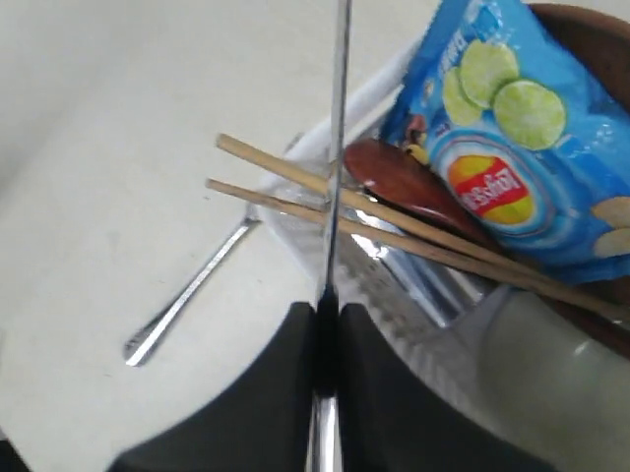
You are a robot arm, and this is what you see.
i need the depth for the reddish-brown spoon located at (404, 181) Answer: 22.9 cm.
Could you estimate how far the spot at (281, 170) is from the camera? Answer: 21.7 cm.
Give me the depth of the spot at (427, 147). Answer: 23.2 cm.
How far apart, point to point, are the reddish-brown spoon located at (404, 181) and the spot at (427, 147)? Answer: 2.0 cm.
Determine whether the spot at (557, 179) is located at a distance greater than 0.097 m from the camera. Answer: Yes.
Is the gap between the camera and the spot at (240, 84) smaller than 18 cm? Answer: No.
